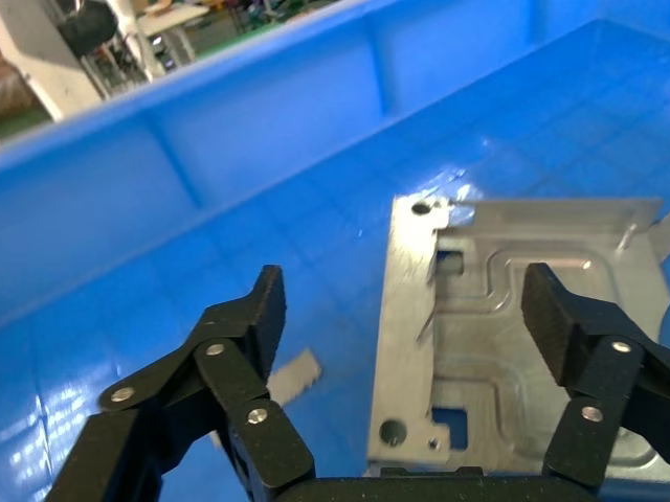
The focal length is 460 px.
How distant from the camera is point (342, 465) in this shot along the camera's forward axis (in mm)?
251

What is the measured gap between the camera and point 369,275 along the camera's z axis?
0.341 m

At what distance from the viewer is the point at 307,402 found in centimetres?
28.1

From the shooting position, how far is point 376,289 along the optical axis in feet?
1.084

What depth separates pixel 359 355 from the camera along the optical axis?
29.6 centimetres

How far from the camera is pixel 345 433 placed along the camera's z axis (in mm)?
262
